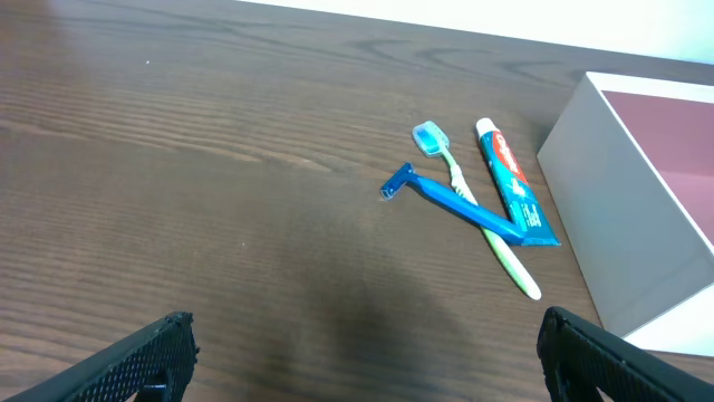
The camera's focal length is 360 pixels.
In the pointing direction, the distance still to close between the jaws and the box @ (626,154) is 155mm.
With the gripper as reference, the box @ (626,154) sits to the right.
